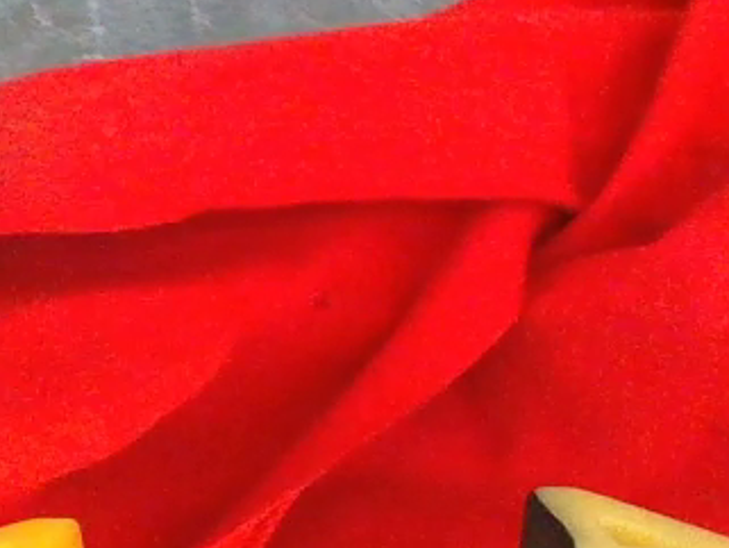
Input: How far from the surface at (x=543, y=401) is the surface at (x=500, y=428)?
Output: It comes to 0.8 cm.
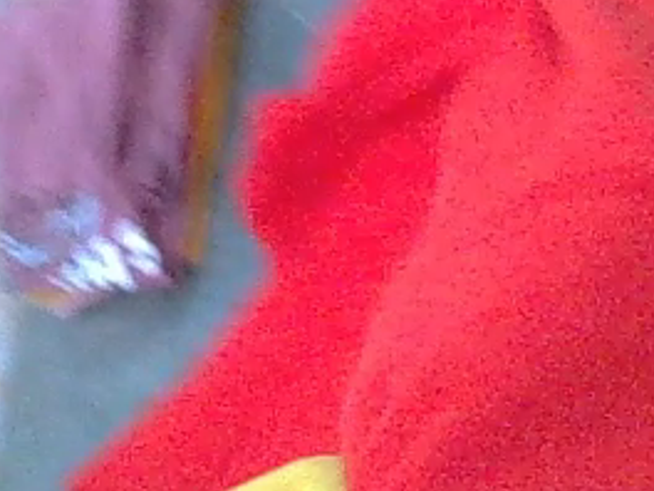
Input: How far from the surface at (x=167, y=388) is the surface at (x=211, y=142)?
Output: It comes to 15.5 cm.
